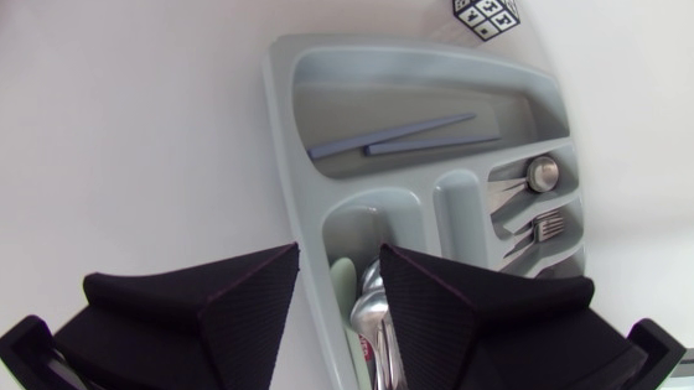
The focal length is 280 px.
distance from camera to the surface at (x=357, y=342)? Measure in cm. 15.4cm
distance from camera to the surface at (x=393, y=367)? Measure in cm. 16.9cm
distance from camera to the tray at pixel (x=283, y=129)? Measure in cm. 12.6cm
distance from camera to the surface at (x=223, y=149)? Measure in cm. 14.3cm
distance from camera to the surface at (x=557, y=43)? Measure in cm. 41.3cm
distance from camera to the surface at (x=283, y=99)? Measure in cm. 12.7cm
